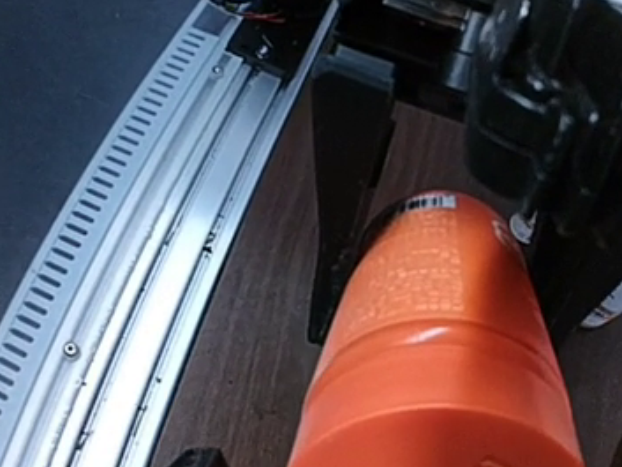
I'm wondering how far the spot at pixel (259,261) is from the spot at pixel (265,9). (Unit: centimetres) roughly 25.7cm
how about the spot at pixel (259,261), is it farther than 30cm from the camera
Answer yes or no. Yes.
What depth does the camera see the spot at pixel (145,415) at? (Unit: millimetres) 379mm, roughly.
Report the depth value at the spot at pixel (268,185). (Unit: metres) That's 0.482m.
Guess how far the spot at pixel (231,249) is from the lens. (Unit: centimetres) 44.9cm or so.
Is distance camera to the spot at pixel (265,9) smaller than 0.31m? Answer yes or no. No.
